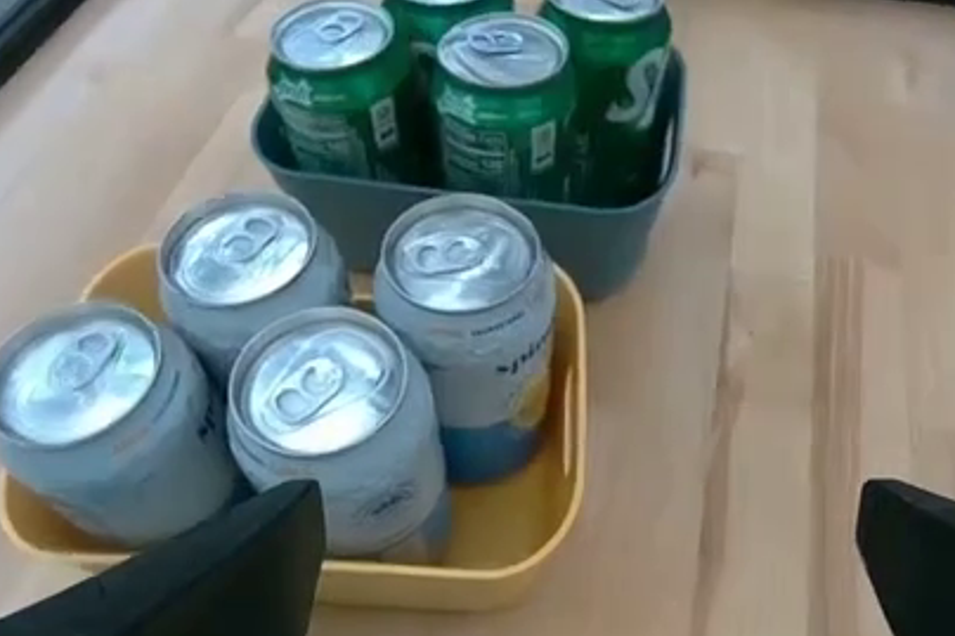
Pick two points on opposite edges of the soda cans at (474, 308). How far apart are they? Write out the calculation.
True size ≈ 11.2 cm
Edge pixels: (428, 199), (533, 448)
Size in the image = √((533 - 428)² + (448 - 199)²) = 270 px
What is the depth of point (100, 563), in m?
0.25
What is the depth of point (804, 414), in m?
0.38
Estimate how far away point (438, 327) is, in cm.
25.4
